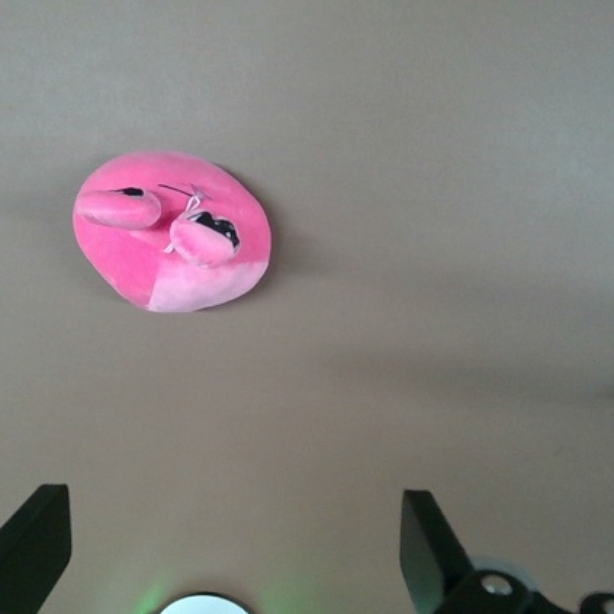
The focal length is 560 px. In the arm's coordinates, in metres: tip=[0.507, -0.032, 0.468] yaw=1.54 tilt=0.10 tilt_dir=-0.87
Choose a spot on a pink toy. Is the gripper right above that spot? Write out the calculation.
Pink toy: pixel (169, 227)
Spot straight below the gripper: (293, 304)
Error right in the image ≈ -0.094 m
Error up in the image ≈ 0.087 m
Image right, in the arm's axes = (cos(yaw), sin(yaw)) = (cos(1.54), sin(1.54)) = (0.031, 1.000)
Image up, in the arm's axes = (-sin(yaw), cos(yaw)) = (-1.000, 0.031)
Move = error right × image right + error up × image up = -0.094 × (0.031, 1.000) + 0.087 × (-1.000, 0.031) = (-0.090, -0.091) m
Target = tip + move = (0.507, -0.032) + (-0.090, -0.091) = (0.417, -0.123) m
Distance to move = √((-0.090)² + (-0.091)²) = 0.128 m
Lined up (within 0.02 m)? 0.128 ≥ 0.02, so no
